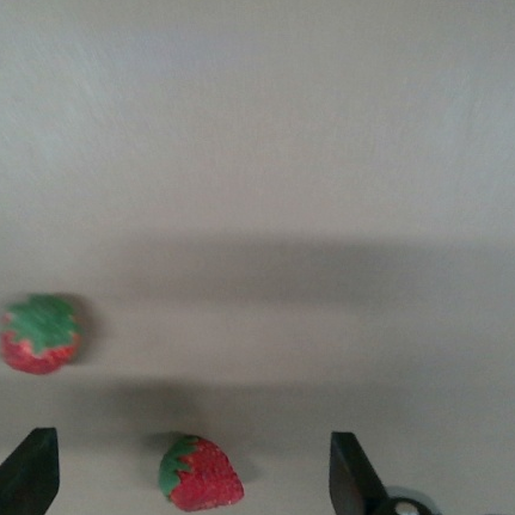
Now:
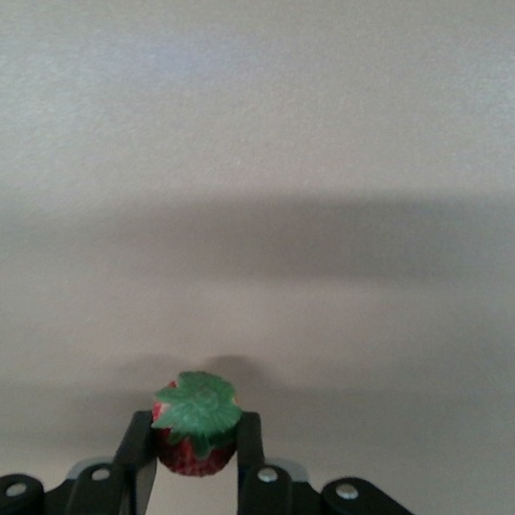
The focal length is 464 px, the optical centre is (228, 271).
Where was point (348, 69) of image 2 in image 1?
[159, 67]
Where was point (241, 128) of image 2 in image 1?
[73, 110]
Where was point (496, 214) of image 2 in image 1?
[284, 188]
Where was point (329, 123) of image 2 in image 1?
[145, 109]
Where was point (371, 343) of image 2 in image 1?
[188, 295]
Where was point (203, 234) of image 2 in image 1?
[43, 198]
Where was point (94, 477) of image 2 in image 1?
on the gripper
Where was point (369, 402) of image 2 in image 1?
[190, 346]
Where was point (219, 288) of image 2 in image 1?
[57, 244]
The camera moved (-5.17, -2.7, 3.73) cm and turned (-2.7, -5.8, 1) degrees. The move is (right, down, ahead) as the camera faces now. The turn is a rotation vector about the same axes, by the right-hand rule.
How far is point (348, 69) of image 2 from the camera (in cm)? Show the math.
Same point in image 1: (159, 67)
Lens distortion: small
Corrected for the turn = (159, 67) rotated by (2.7, 5.8, -1) degrees = (202, 43)
Parallax in x = 202 - 348 = -146 px
Pixels from centre = 202 - 228 = -26 px
Depth = (focal length × move right - pixels from centre × move ahead) / parallax = (464 × (-5.17) - (-26) × 3.73) / (-146) = (-2398.88 - (-96.98)) / (-146) = -2301.9 / (-146) = 15.8 cm
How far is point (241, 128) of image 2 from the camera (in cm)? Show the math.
Same point in image 1: (73, 110)
Lens distortion: small
Corrected for the turn = (73, 110) rotated by (2.7, 5.8, -1) degrees = (119, 92)
Parallax in x = 119 - 241 = -122 px
Pixels from centre = 119 - 228 = -109 px
Depth = (focal length × move right - pixels from centre × move ahead) / parallax = (464 × (-5.17) - (-109) × 3.73) / (-122) = (-2398.88 - (-406.57)) / (-122) = -1992.31 / (-122) = 16.3 cm
